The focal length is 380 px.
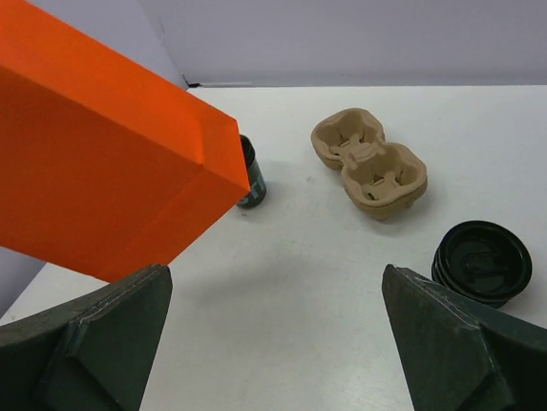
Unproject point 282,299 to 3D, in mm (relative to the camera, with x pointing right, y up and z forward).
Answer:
(12, -133, 530)

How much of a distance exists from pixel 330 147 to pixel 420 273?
261 mm

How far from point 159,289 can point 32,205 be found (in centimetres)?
25.6

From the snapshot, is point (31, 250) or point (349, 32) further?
point (349, 32)

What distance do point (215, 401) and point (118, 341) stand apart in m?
0.43

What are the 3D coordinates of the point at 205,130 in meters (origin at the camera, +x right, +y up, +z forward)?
(-0.068, 0.075, 0.376)

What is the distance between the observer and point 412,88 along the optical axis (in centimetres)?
70.6

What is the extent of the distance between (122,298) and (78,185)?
0.26 meters

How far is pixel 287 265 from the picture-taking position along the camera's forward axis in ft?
1.85

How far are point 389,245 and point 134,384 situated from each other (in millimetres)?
459

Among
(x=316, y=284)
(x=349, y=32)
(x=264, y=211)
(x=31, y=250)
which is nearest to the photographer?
(x=31, y=250)

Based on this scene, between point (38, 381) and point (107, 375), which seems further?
point (107, 375)

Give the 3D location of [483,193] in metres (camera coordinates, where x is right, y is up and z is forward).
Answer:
(0.294, 0.017, 0.520)

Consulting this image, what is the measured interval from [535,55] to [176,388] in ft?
2.45

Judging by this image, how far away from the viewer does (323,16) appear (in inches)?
28.07

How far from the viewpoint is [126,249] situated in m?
0.39

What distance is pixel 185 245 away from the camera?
0.41 m

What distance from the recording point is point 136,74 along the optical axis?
34.6 centimetres

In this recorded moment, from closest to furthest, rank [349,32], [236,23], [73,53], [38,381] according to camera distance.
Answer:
[38,381], [73,53], [349,32], [236,23]

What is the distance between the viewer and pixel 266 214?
2.094 feet

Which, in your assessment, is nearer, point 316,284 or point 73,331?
point 73,331

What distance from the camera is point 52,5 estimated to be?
743 millimetres

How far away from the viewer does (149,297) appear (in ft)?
0.40
